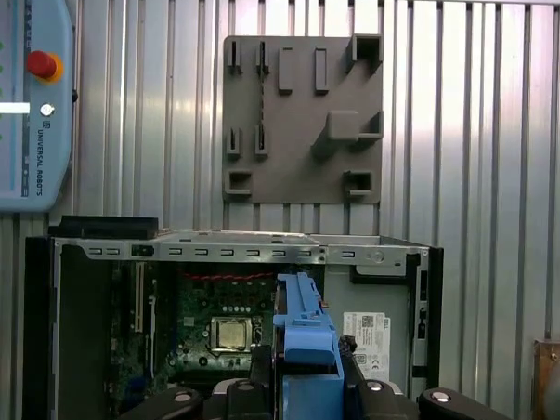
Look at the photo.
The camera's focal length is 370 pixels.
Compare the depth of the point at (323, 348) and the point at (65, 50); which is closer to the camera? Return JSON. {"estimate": "point at (323, 348)"}
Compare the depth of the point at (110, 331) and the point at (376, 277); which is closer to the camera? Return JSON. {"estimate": "point at (376, 277)"}
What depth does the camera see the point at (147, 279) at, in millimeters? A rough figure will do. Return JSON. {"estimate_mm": 458}
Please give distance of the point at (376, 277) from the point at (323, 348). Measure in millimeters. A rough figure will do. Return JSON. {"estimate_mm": 197}
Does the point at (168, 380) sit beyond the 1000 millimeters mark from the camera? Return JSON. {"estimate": false}
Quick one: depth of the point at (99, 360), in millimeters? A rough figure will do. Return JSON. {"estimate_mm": 428}
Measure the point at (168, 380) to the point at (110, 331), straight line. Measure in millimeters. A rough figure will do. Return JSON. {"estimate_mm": 96}
